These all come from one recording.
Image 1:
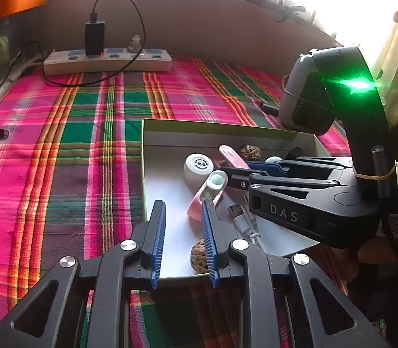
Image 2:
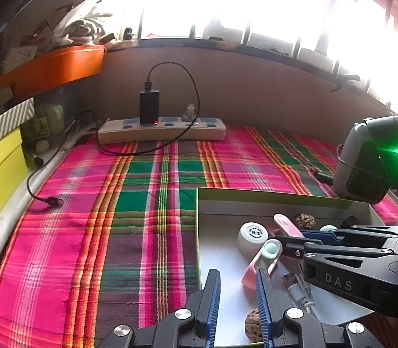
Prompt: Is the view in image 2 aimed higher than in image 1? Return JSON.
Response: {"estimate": "yes"}

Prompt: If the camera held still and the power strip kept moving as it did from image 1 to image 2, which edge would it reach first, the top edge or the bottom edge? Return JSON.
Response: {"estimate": "the bottom edge"}

